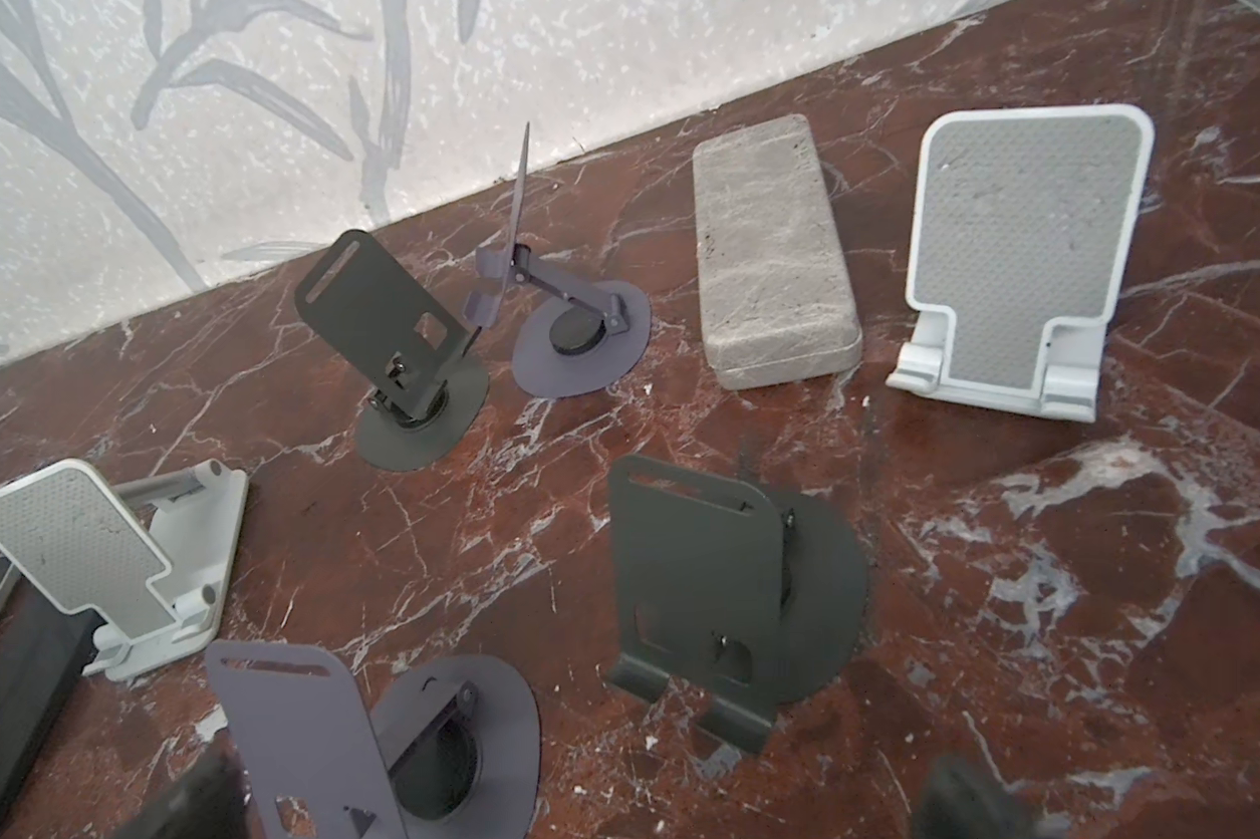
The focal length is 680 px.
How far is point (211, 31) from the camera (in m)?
0.50
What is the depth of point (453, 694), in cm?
25.9
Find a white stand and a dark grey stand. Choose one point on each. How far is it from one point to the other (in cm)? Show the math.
White stand: at (152, 577), depth: about 33.0 cm
Dark grey stand: at (741, 560), depth: about 20.2 cm
Gap in the image plane: about 25.8 cm
Depth gap = 33.0 - 20.2 = 12.8 cm
Straight-line distance = sqrt(gap in the image plane^2 + depth gap^2) = sqrt(25.8^2 + 12.8^2) = 28.8 cm
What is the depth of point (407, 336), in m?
0.35
